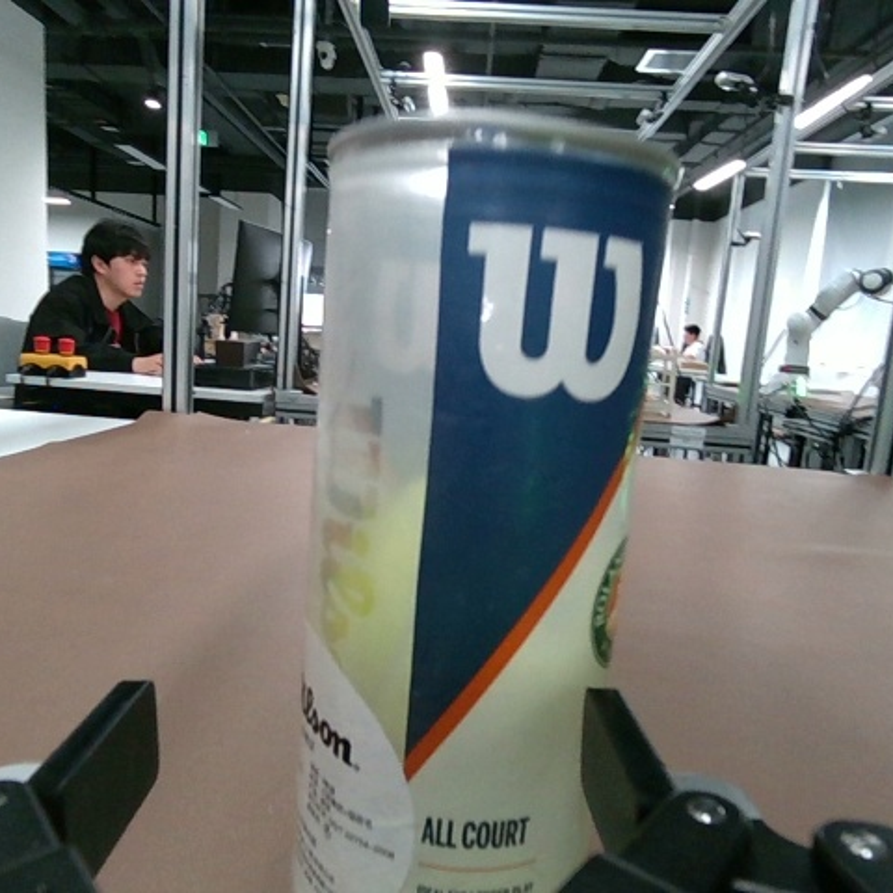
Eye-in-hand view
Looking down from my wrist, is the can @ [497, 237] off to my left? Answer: nope
